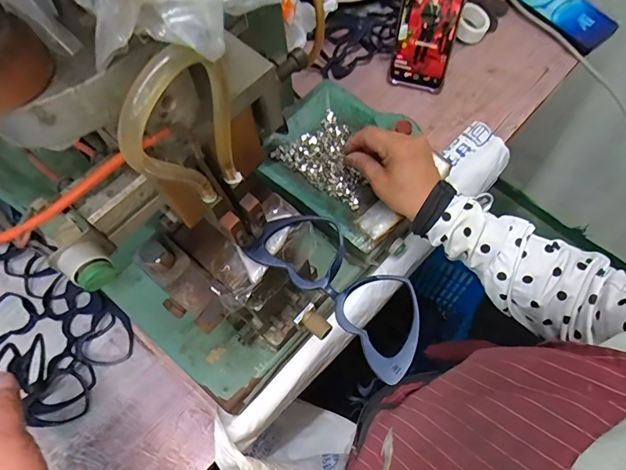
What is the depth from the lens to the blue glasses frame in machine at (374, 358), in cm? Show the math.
Edges: (268, 221), (414, 359)
Physical size across the line of sight: about 14.0 cm
Size in pixels = sqrt((414 - 268)^2 + (359 - 221)^2) = 201 px
Focal length: about 410 px
Depth = focal length * physical size / size in pixels = 410 * 14.0 / 201 = 28.6 cm
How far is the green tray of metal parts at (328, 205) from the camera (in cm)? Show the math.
Edges: (268, 151), (384, 237)
Physical size across the line of sight: about 16.6 cm
Size in pixels = sqrt((384 - 268)^2 + (237 - 151)^2) = 144 px
Depth = focal length * physical size / size in pixels = 410 * 16.6 / 144 = 47.3 cm
